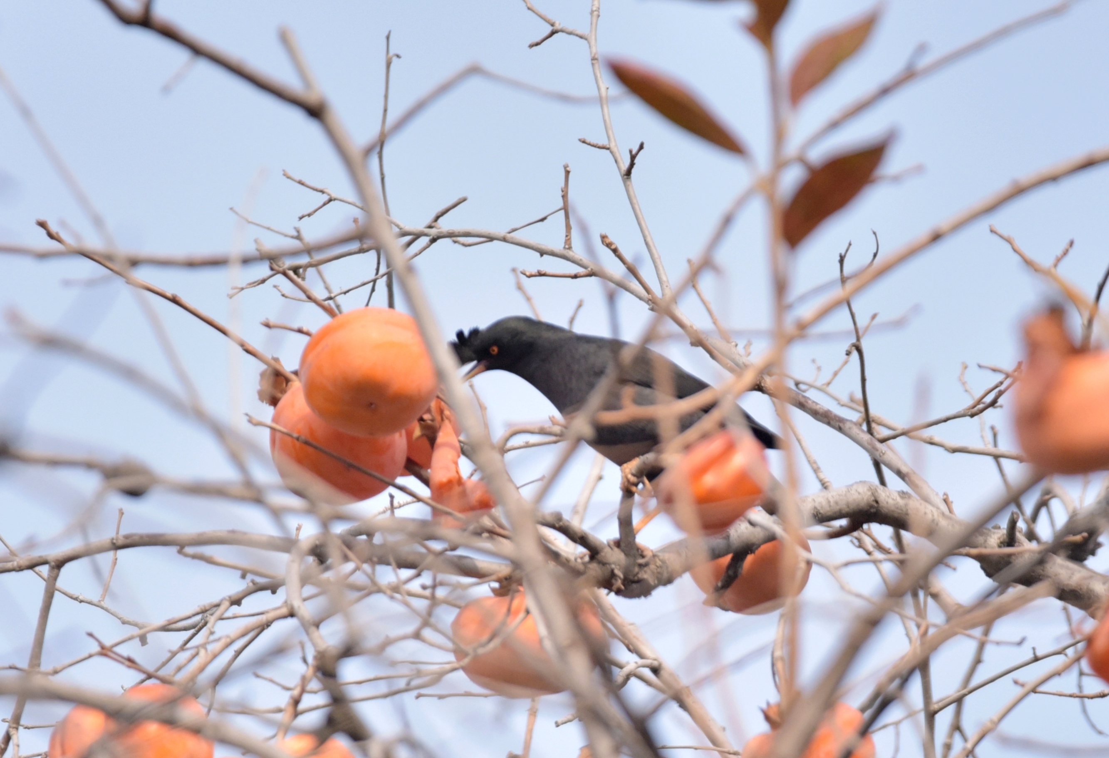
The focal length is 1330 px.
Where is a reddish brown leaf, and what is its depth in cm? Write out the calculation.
Position in the image: (673, 102)
Edges: (609, 60), (742, 151)
Span in pixels = sqrt((742 - 609)^2 + (151 - 60)^2) = 161 px
Actual span ≈ 6.3 cm
Depth = focal length * actual span / span in pixels = 1330 * 6.3 / 161 = 52.0 cm
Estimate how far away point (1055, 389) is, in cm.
54.3
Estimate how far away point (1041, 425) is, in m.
0.541
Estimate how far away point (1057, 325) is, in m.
0.555
